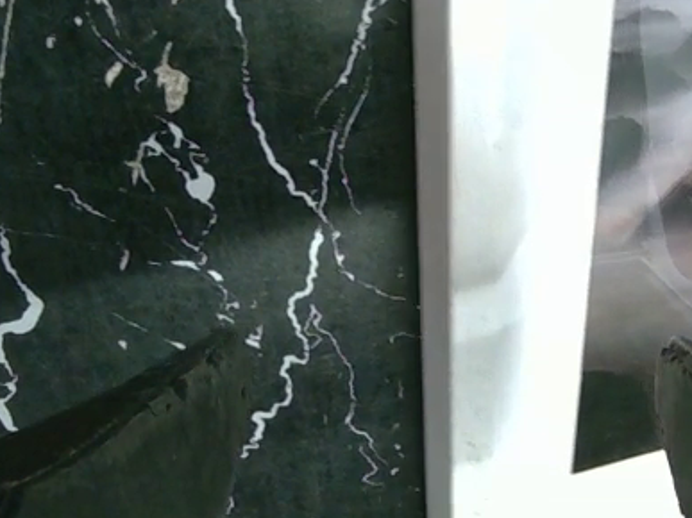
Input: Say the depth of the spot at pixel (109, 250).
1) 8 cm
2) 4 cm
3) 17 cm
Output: 3)
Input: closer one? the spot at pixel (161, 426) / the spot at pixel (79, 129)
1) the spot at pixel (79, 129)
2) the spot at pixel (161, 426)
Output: 2)
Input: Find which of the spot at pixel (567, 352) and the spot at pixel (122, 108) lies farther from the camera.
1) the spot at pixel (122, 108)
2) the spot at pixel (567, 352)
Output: 2)
